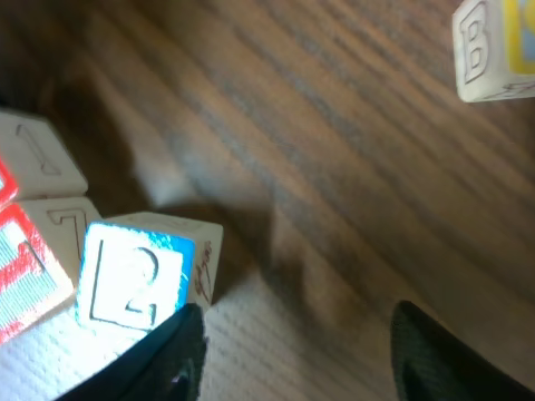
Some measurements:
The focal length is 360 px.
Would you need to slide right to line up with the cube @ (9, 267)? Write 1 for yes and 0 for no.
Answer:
0
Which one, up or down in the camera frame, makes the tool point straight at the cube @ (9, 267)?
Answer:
up
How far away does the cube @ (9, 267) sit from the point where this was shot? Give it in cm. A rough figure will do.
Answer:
10
